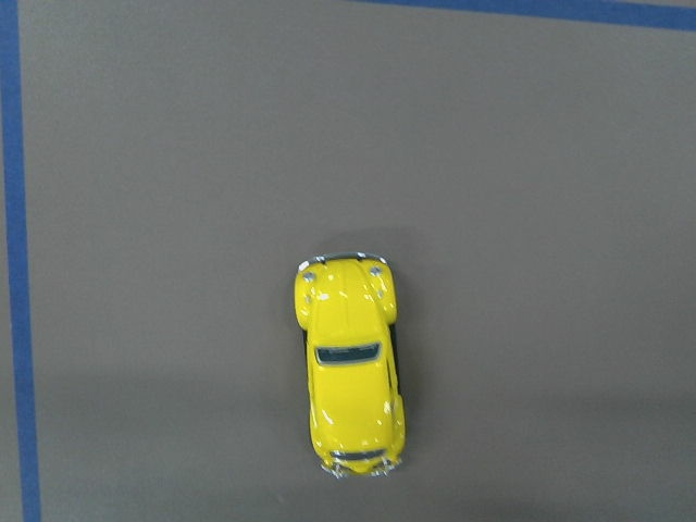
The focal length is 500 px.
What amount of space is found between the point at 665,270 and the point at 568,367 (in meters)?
0.069

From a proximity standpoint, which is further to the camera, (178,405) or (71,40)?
(178,405)

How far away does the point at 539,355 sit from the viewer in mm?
265

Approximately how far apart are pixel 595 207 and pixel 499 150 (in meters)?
0.056

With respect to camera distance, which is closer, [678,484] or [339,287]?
[339,287]

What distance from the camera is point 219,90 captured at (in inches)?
9.36

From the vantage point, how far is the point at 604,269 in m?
0.256

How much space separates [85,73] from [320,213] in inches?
5.03

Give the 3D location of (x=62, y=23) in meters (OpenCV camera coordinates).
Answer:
(-0.132, -0.111, 0.231)

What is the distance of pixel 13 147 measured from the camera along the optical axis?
0.242 metres

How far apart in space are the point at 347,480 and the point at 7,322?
197 millimetres

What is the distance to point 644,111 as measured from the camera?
24.1 centimetres

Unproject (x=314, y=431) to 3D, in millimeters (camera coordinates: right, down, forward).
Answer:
(-16, 80, 242)

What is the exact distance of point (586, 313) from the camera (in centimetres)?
26.1

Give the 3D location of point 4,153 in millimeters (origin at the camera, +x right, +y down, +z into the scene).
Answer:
(-166, -53, 243)

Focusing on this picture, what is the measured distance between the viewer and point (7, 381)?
0.868 ft

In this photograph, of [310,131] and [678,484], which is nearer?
[310,131]

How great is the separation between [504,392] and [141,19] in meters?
0.256

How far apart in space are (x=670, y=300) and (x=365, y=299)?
0.160 meters

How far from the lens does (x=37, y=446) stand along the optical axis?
0.893 feet

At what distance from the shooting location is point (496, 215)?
0.251 meters
